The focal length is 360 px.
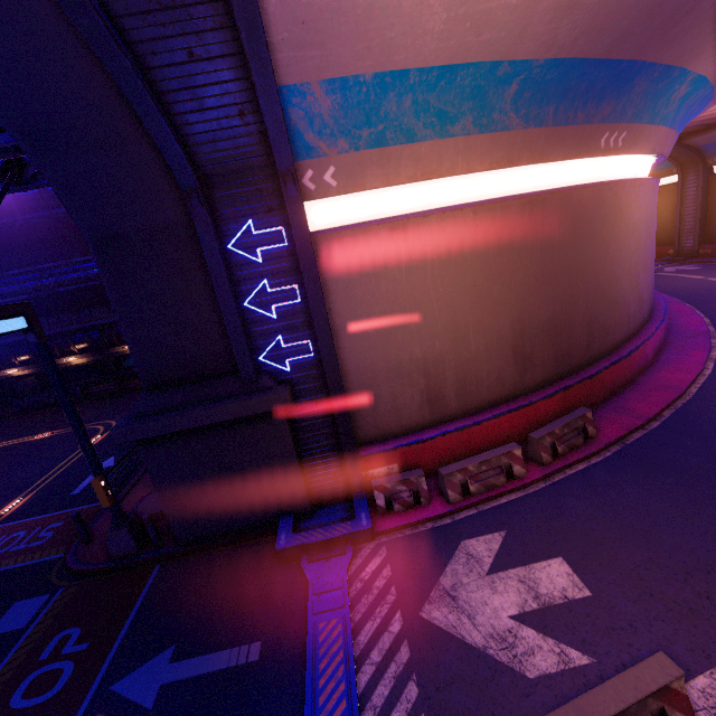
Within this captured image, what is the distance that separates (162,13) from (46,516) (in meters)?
16.2

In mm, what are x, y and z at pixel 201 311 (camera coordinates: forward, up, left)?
(8969, 1163, 3910)

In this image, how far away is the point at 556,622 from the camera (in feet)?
21.5

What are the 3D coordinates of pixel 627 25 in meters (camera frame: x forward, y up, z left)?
(7.97, 7.41, -5.99)

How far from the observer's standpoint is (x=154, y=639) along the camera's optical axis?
305 inches

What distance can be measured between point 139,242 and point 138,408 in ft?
13.5

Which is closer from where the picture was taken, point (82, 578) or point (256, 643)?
point (256, 643)

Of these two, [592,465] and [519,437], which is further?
[519,437]

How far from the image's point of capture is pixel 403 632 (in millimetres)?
6898

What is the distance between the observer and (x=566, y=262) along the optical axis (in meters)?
11.9

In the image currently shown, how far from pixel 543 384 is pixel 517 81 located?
351 inches

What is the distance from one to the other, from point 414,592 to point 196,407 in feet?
21.7

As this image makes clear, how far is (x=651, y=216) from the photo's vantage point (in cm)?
1580

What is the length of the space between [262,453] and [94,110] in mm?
8122

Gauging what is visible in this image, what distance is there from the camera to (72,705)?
6777mm

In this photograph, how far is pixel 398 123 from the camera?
325 inches

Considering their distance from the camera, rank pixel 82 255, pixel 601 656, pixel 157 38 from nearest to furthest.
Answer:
pixel 157 38 < pixel 601 656 < pixel 82 255

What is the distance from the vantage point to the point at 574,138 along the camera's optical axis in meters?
10.4

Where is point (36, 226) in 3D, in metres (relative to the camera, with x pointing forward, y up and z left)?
(38.66, 14.19, 34.73)

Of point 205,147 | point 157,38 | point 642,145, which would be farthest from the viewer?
point 642,145

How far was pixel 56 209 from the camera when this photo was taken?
29844 mm

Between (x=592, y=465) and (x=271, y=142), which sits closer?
(x=271, y=142)

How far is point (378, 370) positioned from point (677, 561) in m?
7.67
